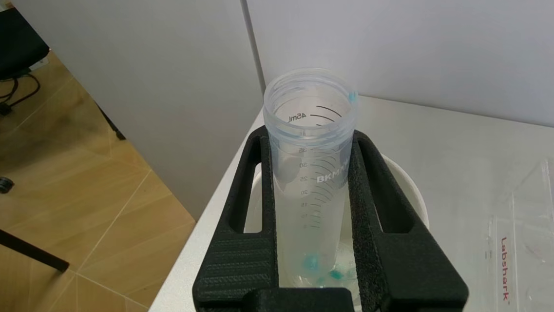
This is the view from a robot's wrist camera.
the point at (x=188, y=302) vs the point at (x=437, y=120) nearer camera = The point at (x=188, y=302).
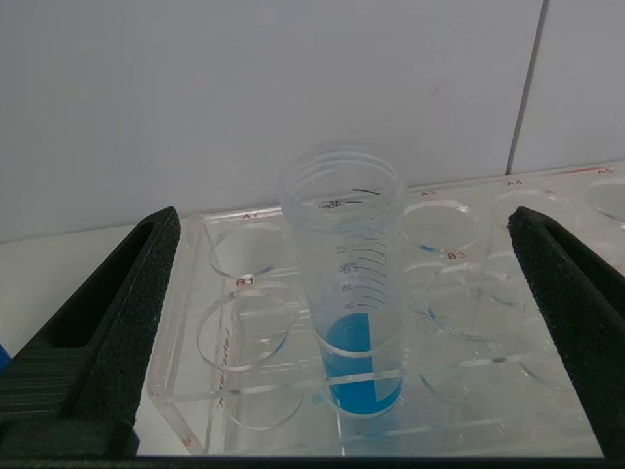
the point at (x=393, y=27) vs the point at (x=35, y=255) nearer camera = The point at (x=393, y=27).
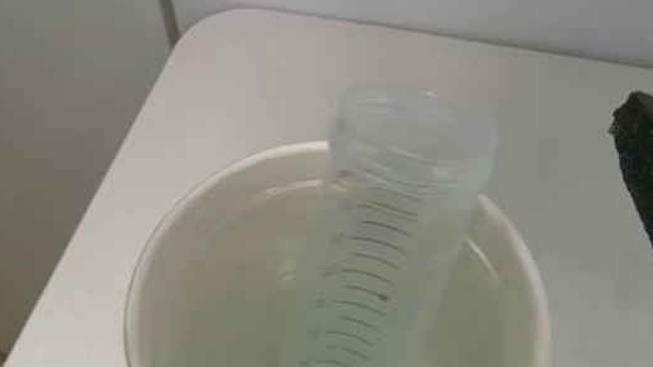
the emptied tube near (x=367, y=300) vs the point at (x=198, y=76) nearer camera = The emptied tube near (x=367, y=300).
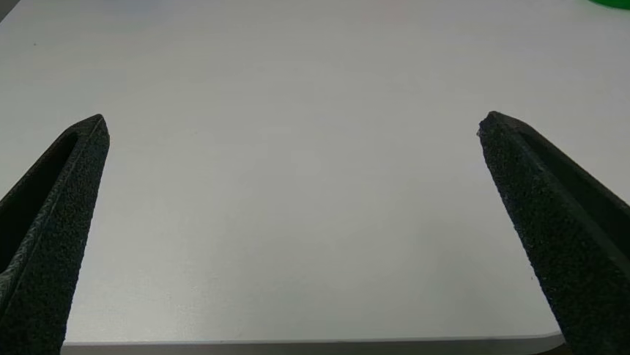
the point at (x=441, y=117) vs the point at (x=342, y=284) nearer camera = The point at (x=342, y=284).
